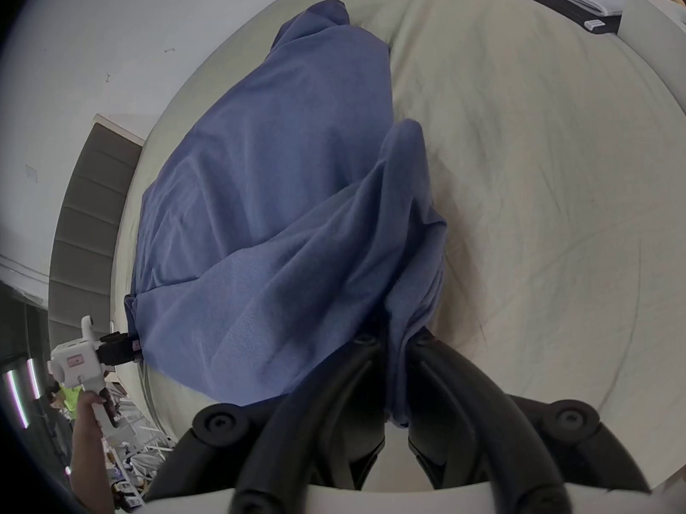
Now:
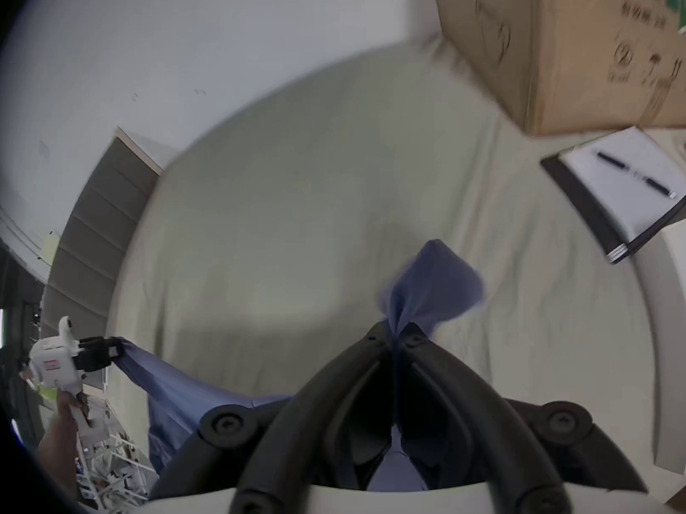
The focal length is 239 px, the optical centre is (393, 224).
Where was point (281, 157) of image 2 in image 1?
[247, 54]
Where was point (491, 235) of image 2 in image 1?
[447, 18]
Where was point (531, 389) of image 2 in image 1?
[544, 132]
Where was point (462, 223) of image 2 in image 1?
[416, 18]
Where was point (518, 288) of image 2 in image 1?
[487, 43]
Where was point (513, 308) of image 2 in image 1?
[485, 57]
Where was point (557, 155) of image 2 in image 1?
out of view
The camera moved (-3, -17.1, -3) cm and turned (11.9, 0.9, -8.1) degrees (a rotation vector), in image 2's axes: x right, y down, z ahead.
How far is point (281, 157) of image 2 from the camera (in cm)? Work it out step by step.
Match in image 1: (247, 54)
Lens distortion: too large to triangulate
Depth ≈ 44.3 cm
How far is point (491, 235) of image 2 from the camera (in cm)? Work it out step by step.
Match in image 1: (447, 18)
Lens distortion: too large to triangulate
Depth ≈ 25.1 cm
